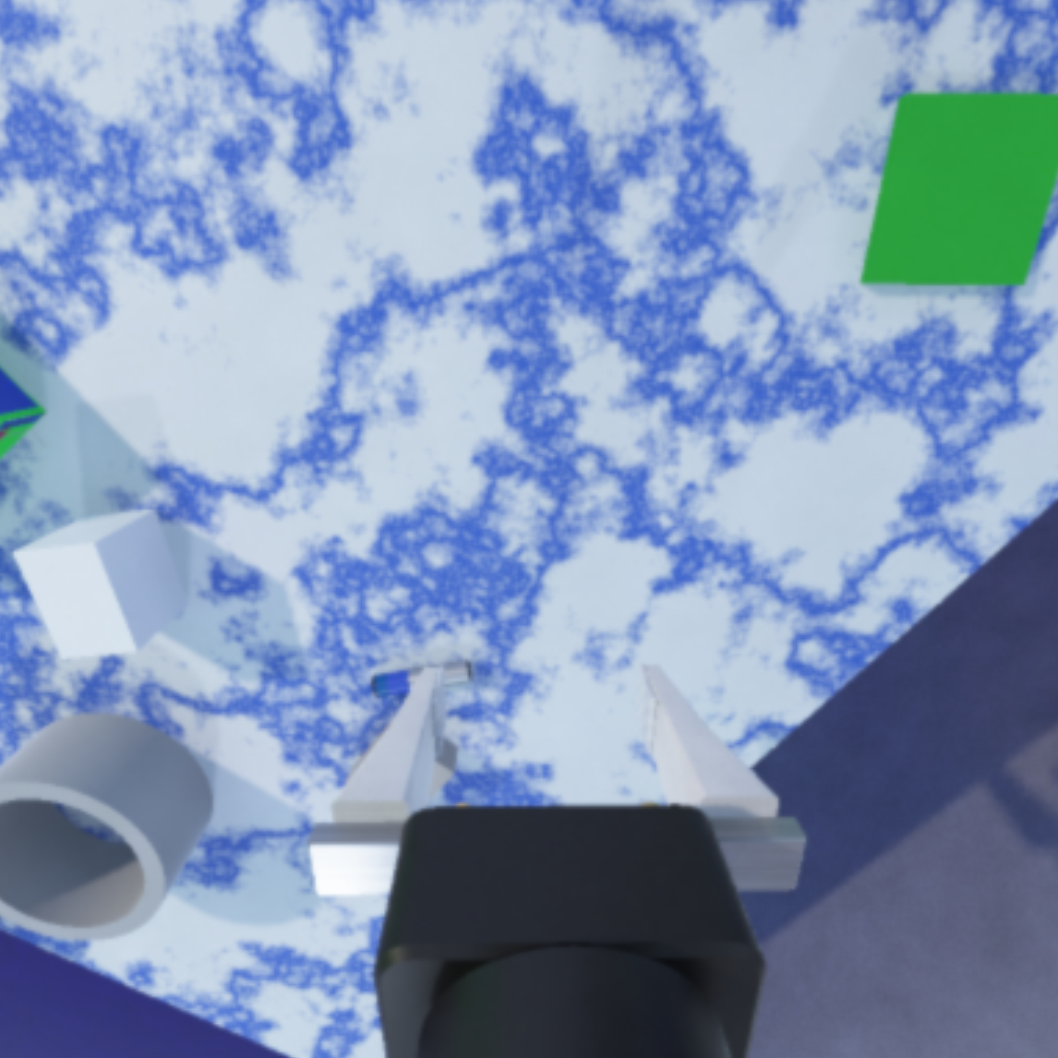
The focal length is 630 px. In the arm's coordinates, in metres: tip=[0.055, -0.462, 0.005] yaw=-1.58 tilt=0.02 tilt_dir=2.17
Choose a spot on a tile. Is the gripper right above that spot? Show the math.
Tile: at (967, 186)
Going straight down, the gripper lands at: (533, 560)
Gap right in the image ≈ 0.142 m
Gap up in the image ≈ 0.130 m
Image right, in the arm's axes = (cos(yaw), sin(yaw)) = (cos(-1.58), sin(-1.58)) = (-0.009, -1.000)
Image up, in the arm's axes = (-sin(yaw), cos(yaw)) = (1.000, -0.009)
Move = gap right · image right + gap up · image up = 0.142 · (-0.009, -1.000) + 0.130 · (1.000, -0.009) = (0.129, -0.143) m
Goal = tip + move = (0.055, -0.462) + (0.129, -0.143) = (0.184, -0.605) m
Distance to move = √(0.129² + (-0.143)²) = 0.193 m
Lined up (within 0.02 m)? 0.193 ≥ 0.02, so no
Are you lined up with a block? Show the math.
Block: at (103, 583)
Going straight down, the gripper lands at: (533, 560)
Gap right in the image ≈ -0.156 m
Gap up in the image ≈ 0.010 m (measured parallel to the ground, though from here the point appears below the landing spot)
Image right, in the arm's axes = (cos(yaw), sin(yaw)) = (cos(-1.58), sin(-1.58)) = (-0.009, -1.000)
Image up, in the arm's axes = (-sin(yaw), cos(yaw)) = (1.000, -0.009)
Move = gap right · image right + gap up · image up = -0.156 · (-0.009, -1.000) + 0.010 · (1.000, -0.009) = (0.011, 0.156) m
Goal = tip + move = (0.055, -0.462) + (0.011, 0.156) = (0.066, -0.306) m
Distance to move = √(0.011² + 0.156²) = 0.156 m
Lined up (within 0.02 m)? 0.156 ≥ 0.02, so no
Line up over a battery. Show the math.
Battery: at (408, 677)
Going straight down, the gripper lands at: (533, 560)
Gap right in the image ≈ -0.056 m
Gap up in the image ≈ -0.052 m
Image right, in the arm's axes = (cos(yaw), sin(yaw)) = (cos(-1.58), sin(-1.58)) = (-0.009, -1.000)
Image up, in the arm's axes = (-sin(yaw), cos(yaw)) = (1.000, -0.009)
Move = gap right · image right + gap up · image up = -0.056 · (-0.009, -1.000) + (-0.052) · (1.000, -0.009) = (-0.051, 0.056) m
Goal = tip + move = (0.055, -0.462) + (-0.051, 0.056) = (0.004, -0.406) m
Distance to move = √((-0.051)² + 0.056²) = 0.076 m
Lined up before moving (within 0.02 m)? 0.076 ≥ 0.02, so no
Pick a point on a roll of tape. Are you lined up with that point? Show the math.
Roll of tape: at (65, 859)
Going straight down, the gripper lands at: (533, 560)
Gap right in the image ≈ -0.235 m
Gap up in the image ≈ -0.150 m
Image right, in the arm's axes = (cos(yaw), sin(yaw)) = (cos(-1.58), sin(-1.58)) = (-0.009, -1.000)
Image up, in the arm's axes = (-sin(yaw), cos(yaw)) = (1.000, -0.009)
Move = gap right · image right + gap up · image up = -0.235 · (-0.009, -1.000) + (-0.150) · (1.000, -0.009) = (-0.148, 0.236) m
Goal = tip + move = (0.055, -0.462) + (-0.148, 0.236) = (-0.093, -0.226) m
Distance to move = √((-0.148)² + 0.236²) = 0.279 m
Lined up (within 0.02 m)? 0.279 ≥ 0.02, so no
